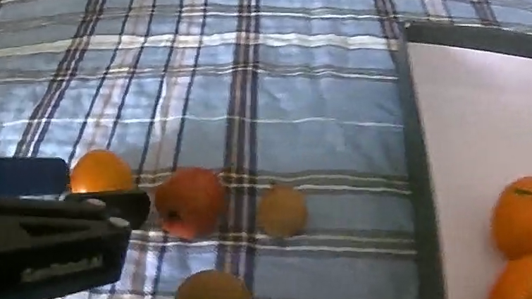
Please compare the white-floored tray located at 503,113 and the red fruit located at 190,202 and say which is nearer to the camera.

The red fruit, it seems.

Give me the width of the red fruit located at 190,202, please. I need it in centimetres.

I'd say 3.0cm.

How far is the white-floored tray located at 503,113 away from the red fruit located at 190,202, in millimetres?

Just about 194mm.

